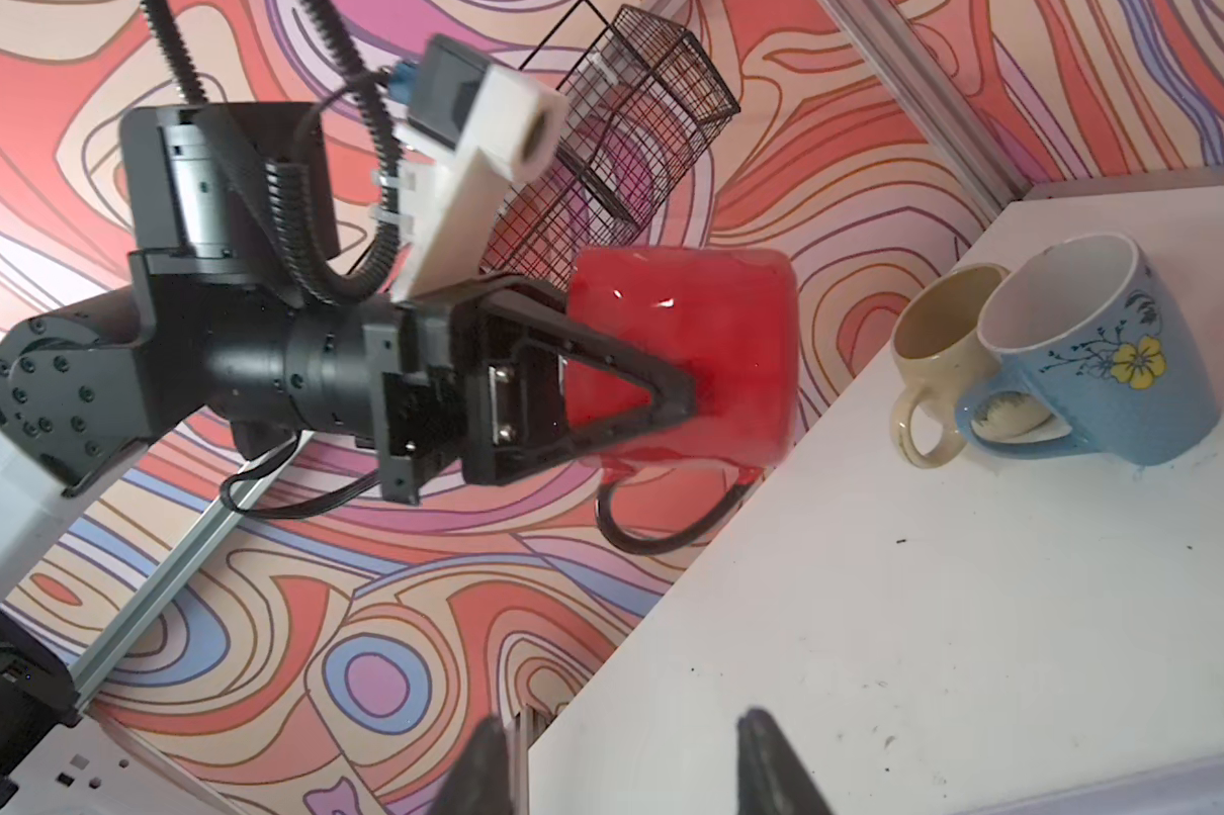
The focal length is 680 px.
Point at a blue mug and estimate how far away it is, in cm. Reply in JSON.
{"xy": [1084, 331], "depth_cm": 32.5}
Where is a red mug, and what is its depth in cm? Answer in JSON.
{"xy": [699, 305], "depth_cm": 24.3}
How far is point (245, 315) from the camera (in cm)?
27.6
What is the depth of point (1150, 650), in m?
0.308
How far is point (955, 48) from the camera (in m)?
0.639
